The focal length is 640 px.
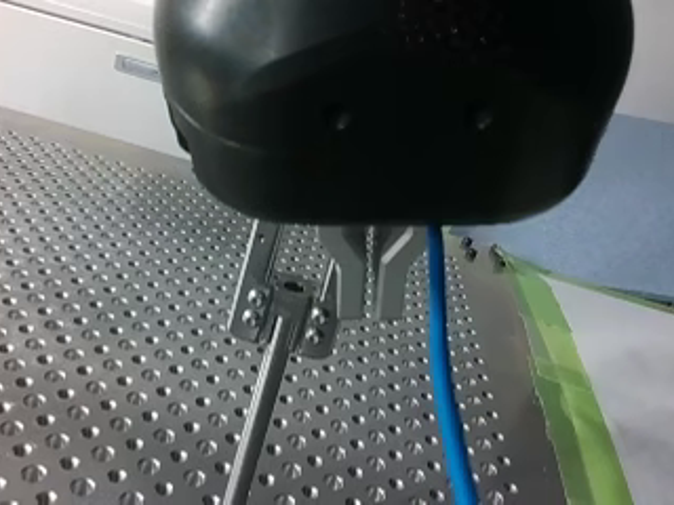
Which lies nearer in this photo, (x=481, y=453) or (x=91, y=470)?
(x=91, y=470)

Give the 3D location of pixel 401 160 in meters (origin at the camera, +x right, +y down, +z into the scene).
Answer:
(0.008, -0.012, 0.084)

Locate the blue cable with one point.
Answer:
(443, 369)

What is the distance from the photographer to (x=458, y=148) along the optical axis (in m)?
0.08

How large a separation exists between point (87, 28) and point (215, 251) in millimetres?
750

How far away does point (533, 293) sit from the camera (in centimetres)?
57.3

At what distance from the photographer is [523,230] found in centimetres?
72.4

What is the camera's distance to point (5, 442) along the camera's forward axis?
0.26m

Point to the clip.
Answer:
(283, 306)

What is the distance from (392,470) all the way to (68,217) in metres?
0.30

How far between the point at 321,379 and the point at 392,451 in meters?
0.06

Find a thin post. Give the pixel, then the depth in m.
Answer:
(251, 432), 0.205 m

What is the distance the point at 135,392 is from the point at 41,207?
0.717ft

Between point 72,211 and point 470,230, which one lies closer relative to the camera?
point 72,211

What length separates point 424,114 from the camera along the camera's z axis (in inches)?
3.15

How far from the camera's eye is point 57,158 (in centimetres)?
55.8

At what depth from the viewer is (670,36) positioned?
115.9cm

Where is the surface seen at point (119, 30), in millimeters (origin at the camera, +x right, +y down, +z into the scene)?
(-355, -362, 1051)

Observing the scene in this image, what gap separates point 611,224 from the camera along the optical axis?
2.519 ft

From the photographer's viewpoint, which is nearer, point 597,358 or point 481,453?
point 481,453
